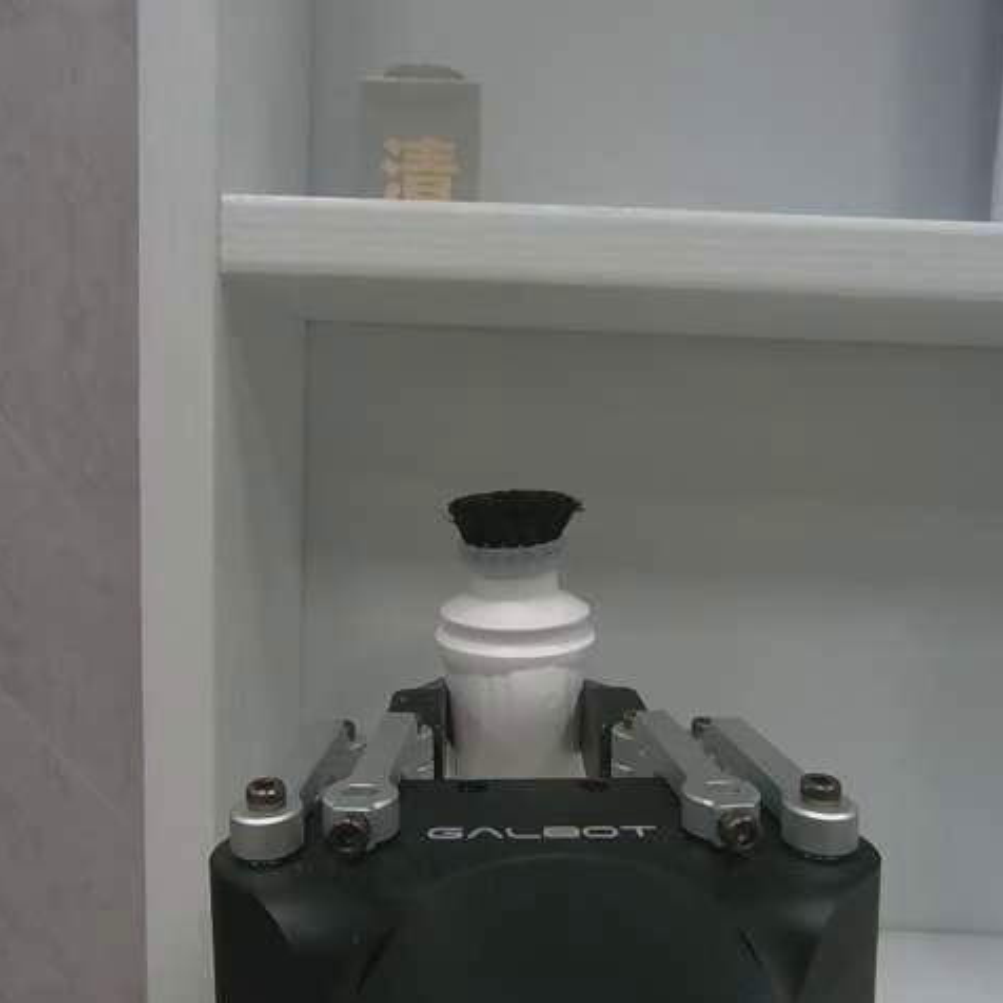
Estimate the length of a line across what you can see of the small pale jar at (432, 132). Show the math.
Actual span ≈ 3.0 cm
Endpoints: (363, 132), (479, 132)
Apparent span = 479 - 363 = 116 px
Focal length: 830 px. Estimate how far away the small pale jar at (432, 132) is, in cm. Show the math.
Distance = focal length × actual span / apparent span = 830 × 3.0 / 116 = 21.5 cm
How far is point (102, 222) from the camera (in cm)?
28.2
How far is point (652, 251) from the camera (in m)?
0.18
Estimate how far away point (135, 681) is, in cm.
30.0
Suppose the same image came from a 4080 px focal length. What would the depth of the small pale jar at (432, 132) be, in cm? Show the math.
Distance = focal length × actual span / apparent span = 4080 × 3.0 / 116 = 105.5 cm
